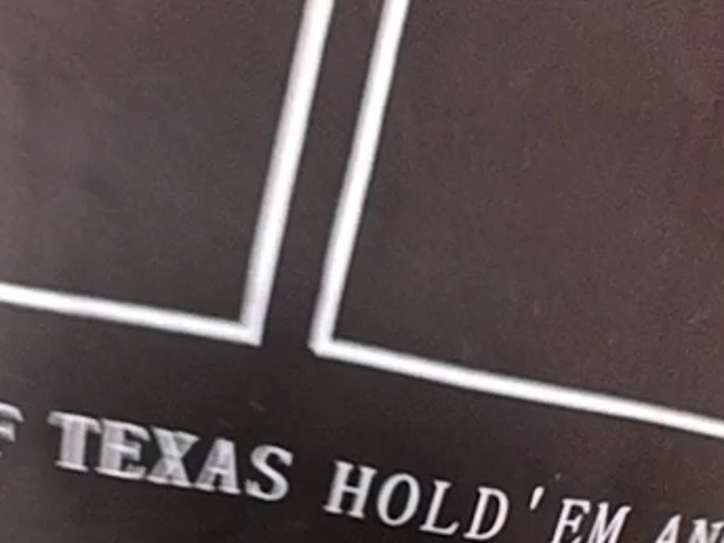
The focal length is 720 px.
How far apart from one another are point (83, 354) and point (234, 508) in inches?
1.00

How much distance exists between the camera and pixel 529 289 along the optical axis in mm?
79

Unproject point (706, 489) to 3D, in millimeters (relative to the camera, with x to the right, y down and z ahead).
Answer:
(47, 28, 87)

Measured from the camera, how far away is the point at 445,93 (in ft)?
0.245

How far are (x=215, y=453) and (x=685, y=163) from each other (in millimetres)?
65

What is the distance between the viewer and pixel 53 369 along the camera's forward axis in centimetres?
7.5

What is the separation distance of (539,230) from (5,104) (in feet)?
0.197

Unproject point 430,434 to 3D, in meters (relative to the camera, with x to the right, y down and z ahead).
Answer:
(0.008, 0.019, 0.081)

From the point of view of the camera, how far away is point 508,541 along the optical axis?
85 mm

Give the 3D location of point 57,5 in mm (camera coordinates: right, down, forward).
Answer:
(-32, -29, 68)

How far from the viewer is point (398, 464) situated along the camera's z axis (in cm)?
8.2

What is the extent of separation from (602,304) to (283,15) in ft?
0.157

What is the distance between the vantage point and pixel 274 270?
7.6 centimetres

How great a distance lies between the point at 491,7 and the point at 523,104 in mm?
11

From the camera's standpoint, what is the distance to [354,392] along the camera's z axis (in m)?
0.080

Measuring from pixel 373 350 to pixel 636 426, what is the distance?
1.39 inches

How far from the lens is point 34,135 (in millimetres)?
71

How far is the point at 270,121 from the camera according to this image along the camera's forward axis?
7.3 centimetres
